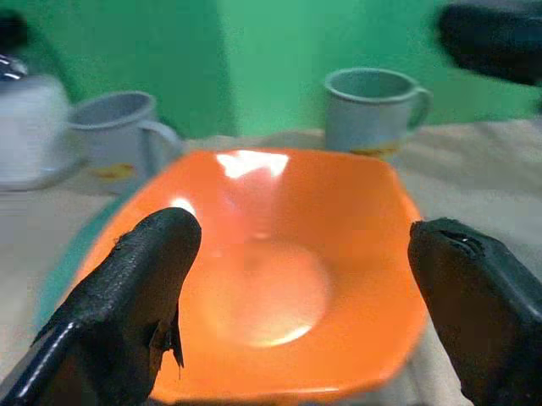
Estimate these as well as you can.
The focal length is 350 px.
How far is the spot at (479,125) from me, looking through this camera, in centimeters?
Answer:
40.8
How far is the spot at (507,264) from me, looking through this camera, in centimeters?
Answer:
6.8
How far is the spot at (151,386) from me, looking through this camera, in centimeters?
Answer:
7.2
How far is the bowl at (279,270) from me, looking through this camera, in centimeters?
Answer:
24.5
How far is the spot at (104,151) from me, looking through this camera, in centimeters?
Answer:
31.6
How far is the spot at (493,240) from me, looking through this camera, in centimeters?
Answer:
7.6
